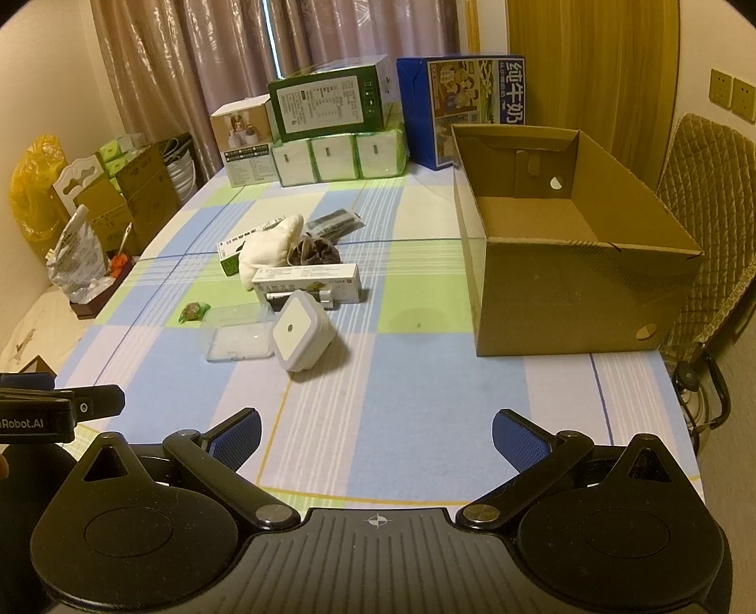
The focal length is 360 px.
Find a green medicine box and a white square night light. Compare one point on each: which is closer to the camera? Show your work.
Green medicine box: pixel (234, 253), depth ≈ 46.9 cm
White square night light: pixel (300, 331), depth ≈ 32.1 cm
Depths: 32.1 < 46.9
Closer: white square night light
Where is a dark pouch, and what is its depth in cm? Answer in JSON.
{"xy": [317, 253], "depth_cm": 41.6}
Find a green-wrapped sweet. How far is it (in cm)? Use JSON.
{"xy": [193, 312], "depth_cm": 41.3}
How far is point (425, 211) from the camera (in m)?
0.53
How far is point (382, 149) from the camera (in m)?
0.59
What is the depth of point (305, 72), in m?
0.53
